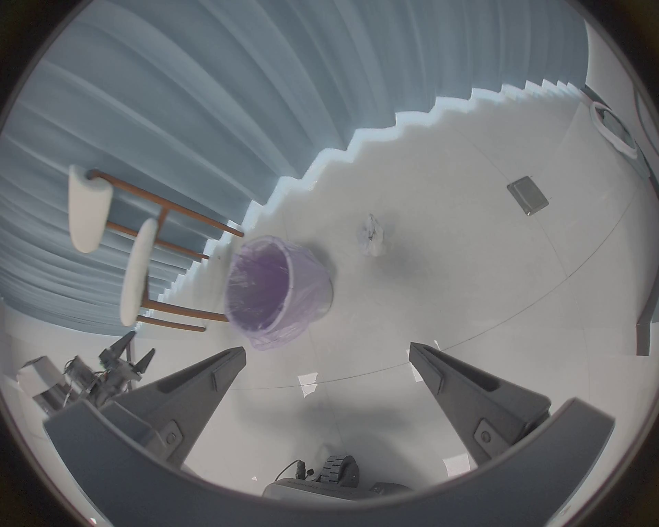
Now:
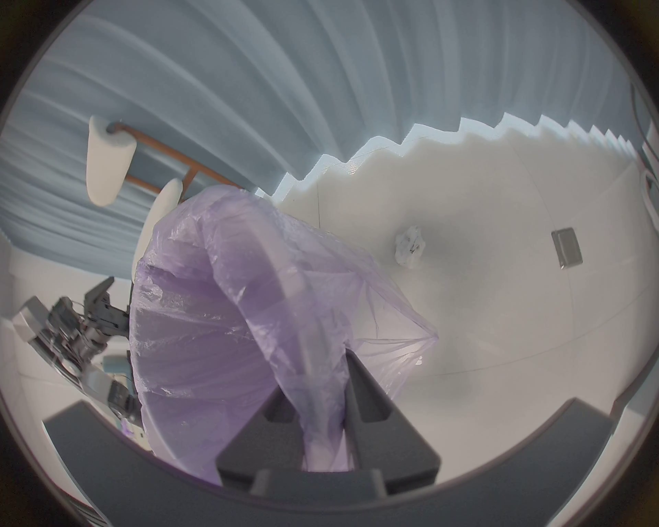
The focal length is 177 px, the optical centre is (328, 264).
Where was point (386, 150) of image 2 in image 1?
[337, 160]
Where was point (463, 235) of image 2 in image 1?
[419, 214]
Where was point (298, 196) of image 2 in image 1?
[266, 220]
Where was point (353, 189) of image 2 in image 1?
[312, 202]
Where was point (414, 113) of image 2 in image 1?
[353, 121]
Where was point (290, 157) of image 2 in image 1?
[251, 186]
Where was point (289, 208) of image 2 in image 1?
[259, 232]
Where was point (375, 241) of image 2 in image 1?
[339, 241]
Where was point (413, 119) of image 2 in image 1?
[353, 126]
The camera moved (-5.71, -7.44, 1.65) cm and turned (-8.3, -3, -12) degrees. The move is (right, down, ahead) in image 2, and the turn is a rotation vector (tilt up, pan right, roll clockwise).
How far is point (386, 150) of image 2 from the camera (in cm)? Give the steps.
Match in image 1: (337, 160)
Lens distortion: too large to triangulate
Depth ≈ 61.3 cm
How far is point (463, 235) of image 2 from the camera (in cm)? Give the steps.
Match in image 1: (419, 214)
Lens distortion: too large to triangulate
Depth ≈ 43.9 cm
